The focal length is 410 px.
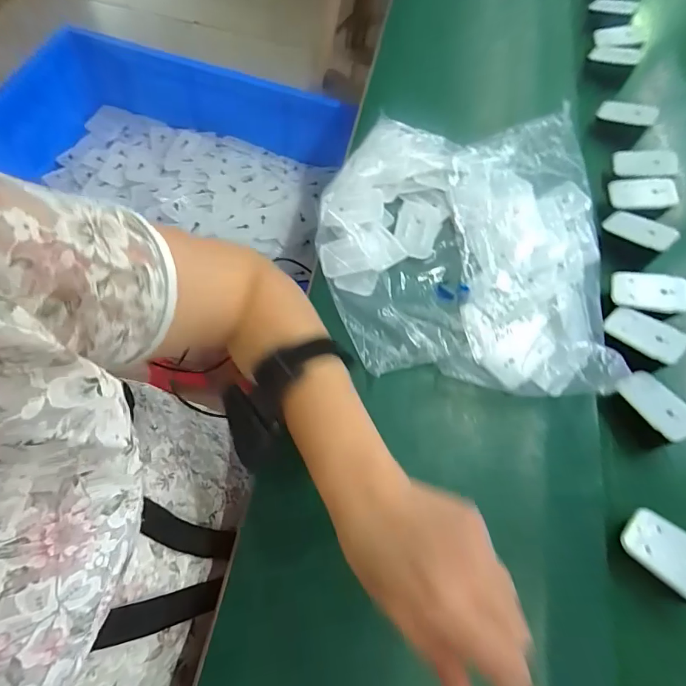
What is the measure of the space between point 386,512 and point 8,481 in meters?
0.178

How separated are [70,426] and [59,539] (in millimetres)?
63

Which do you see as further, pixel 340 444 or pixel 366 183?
pixel 366 183

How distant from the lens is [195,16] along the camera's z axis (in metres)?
1.655

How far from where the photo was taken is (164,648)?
324mm

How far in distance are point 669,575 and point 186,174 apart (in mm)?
812

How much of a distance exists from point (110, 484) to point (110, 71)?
80.5cm

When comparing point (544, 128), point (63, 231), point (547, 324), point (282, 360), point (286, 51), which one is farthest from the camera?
point (286, 51)

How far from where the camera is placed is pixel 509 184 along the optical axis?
46.1 centimetres

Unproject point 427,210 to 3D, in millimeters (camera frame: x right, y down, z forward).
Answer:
(95, -148, 466)

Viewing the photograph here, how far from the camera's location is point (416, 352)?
0.394m

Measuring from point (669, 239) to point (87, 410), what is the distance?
54.0 centimetres

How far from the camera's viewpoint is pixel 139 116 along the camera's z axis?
810mm

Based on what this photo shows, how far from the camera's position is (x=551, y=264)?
42.9cm

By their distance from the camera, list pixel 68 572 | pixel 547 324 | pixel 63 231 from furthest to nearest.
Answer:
pixel 547 324, pixel 68 572, pixel 63 231

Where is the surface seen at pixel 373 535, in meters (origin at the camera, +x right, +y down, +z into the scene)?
(0.016, 0.103, 0.222)

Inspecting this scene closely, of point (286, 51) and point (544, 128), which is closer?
point (544, 128)

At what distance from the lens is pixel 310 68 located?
1.568 m

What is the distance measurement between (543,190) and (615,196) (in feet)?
0.297

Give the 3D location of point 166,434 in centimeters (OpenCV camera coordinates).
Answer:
(-16.3, 8.4, 38.3)

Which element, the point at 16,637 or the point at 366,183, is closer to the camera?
the point at 16,637

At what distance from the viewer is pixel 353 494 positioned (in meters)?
0.241

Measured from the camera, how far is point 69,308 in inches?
7.46
